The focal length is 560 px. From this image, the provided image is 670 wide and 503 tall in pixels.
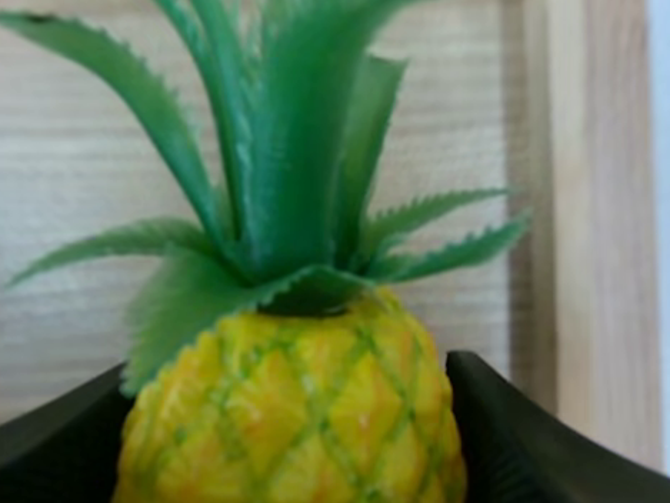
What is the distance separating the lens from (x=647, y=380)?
146 millimetres

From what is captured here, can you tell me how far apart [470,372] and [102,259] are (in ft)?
0.30

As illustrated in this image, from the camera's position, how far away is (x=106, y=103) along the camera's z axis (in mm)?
134

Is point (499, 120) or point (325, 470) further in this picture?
point (499, 120)

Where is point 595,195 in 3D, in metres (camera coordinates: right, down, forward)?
(0.069, -0.015, 0.142)

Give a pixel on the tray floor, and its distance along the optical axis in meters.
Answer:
[43,160], 0.135 meters

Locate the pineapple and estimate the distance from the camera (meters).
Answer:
(292, 433), 0.077 meters

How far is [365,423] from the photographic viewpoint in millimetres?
79

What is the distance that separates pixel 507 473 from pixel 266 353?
0.04 meters

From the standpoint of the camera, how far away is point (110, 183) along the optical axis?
0.14m

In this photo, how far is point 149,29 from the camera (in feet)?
0.43

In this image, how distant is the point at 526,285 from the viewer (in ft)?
0.45

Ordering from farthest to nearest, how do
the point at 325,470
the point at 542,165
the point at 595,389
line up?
the point at 595,389 → the point at 542,165 → the point at 325,470

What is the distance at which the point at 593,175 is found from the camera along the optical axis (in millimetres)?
141

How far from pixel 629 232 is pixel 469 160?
50 millimetres

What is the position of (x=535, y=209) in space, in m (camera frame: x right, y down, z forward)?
(0.048, -0.010, 0.129)

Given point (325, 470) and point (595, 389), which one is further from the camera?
point (595, 389)

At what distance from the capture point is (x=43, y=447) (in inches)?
3.13

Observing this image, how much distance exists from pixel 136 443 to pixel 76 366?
0.06 m
